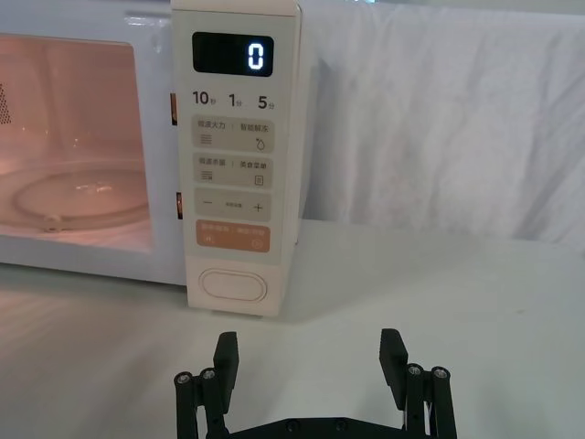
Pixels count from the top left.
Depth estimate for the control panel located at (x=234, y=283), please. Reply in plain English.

Roughly 29.8 centimetres.

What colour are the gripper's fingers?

Black.

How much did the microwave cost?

Can't tell from the photo.

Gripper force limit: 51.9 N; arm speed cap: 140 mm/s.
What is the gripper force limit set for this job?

51.9 N.

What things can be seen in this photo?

A microwave oven, a pale tabletop, a white cloth backdrop and a two-fingered gripper.

